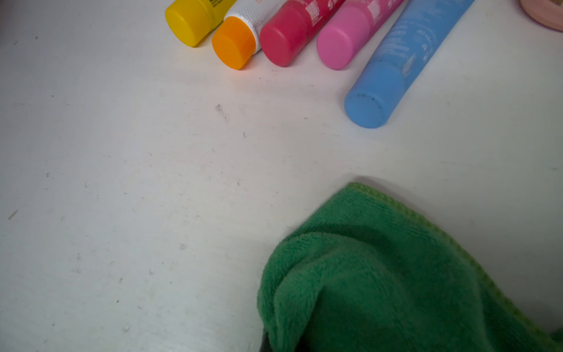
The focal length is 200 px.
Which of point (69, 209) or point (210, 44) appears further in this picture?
point (210, 44)

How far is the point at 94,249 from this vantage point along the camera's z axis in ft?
0.396

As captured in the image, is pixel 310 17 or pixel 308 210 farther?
pixel 310 17

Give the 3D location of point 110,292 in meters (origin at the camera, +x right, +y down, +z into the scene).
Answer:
(-0.098, 0.063, 0.112)

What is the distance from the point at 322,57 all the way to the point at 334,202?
9.7 centimetres

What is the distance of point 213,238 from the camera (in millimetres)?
114

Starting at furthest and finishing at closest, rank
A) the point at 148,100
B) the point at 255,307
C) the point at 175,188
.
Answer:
1. the point at 148,100
2. the point at 175,188
3. the point at 255,307

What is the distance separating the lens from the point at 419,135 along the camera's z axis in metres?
0.120

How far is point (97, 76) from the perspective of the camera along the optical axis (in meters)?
0.167

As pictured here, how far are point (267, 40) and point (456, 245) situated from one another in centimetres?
15.5

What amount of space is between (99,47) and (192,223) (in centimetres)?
18.5

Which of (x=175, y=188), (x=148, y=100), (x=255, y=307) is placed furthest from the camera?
(x=148, y=100)

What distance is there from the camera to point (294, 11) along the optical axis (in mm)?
135

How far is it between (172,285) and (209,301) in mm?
23

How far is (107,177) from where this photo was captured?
0.443 ft

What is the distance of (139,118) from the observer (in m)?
0.148

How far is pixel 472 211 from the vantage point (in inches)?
4.12

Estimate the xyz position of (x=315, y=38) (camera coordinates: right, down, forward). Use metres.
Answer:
(0.026, -0.099, 0.153)

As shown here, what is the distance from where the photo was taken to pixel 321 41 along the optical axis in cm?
13.2

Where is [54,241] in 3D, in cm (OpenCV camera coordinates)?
(-14.5, 4.0, 12.5)

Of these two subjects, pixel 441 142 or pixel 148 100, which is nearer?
pixel 441 142

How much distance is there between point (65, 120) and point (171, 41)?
0.338 feet

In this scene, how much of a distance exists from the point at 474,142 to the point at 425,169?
0.035 metres
